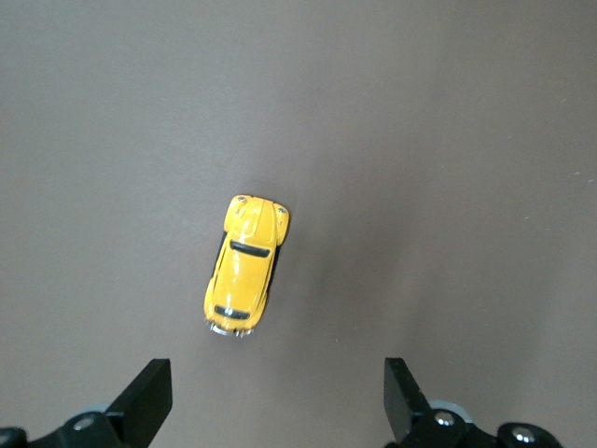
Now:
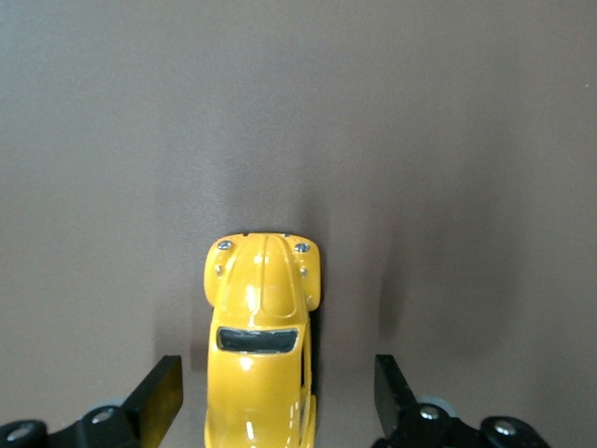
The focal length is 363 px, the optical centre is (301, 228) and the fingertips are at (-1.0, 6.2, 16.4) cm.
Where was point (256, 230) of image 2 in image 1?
[256, 195]
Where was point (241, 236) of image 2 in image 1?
[250, 197]
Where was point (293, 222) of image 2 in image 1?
[278, 196]
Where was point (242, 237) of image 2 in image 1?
[251, 197]
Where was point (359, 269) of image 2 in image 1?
[307, 230]
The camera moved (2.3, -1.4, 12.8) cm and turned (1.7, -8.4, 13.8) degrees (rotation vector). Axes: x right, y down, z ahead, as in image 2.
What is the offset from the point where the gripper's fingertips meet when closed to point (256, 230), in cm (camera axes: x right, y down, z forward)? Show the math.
In image 1: (256, 195)
Lens distortion: small
With the camera's turn undone = (256, 195) rotated by (-1.7, 8.4, -13.8) degrees = (304, 211)
Shift in x = 304 - 256 = 48 px
Pixels from centre = 304 - 301 = 3 px
Depth = (focal length × move right - pixels from centre × move ahead) / shift = (363 × 2.3 - 3 × 12.8) / 48 = (834.9 - 38.4) / 48 = 796.5 / 48 = 16.6 cm
Right of the camera = (x - centre x) × depth / focal length = (256 - 301) × 16.6 / 363 = -2.1 cm
Down from the camera = (y - centre y) × depth / focal length = (230 - 228) × 16.6 / 363 = 0.1 cm
Offset = (right, down, depth) - fingertips = (-2.1, 0.1, 16.6) - (-1.0, 6.2, 16.4) = (-1.1, -6.1, 0.2) cm
Between the fingers? no
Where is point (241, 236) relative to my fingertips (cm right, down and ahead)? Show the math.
In image 1: (250, 197)
Lens distortion: small
With the camera's turn undone = (250, 197) rotated by (-1.7, 8.4, -13.8) degrees = (299, 215)
Shift in x = 299 - 241 = 58 px
Pixels from centre = 299 - 301 = -2 px
Depth = (focal length × move right - pixels from centre × move ahead) / shift = (363 × 2.3 - (-2) × 12.8) / 58 = (834.9 - (-25.6)) / 58 = 860.5 / 58 = 14.8 cm
Right of the camera = (x - centre x) × depth / focal length = (241 - 301) × 14.8 / 363 = -2.4 cm
Down from the camera = (y - centre y) × depth / focal length = (236 - 228) × 14.8 / 363 = 0.3 cm
Offset = (right, down, depth) - fingertips = (-2.4, 0.3, 14.8) - (-1.0, 6.2, 16.4) = (-1.4, -5.9, -1.6) cm
Between the fingers? no
